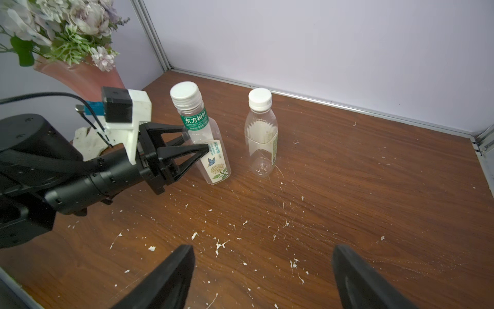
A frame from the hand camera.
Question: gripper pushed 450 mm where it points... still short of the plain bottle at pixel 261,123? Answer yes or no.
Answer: no

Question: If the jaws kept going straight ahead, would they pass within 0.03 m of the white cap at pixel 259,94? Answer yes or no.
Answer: no

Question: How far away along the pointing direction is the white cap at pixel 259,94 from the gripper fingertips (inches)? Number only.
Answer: 10

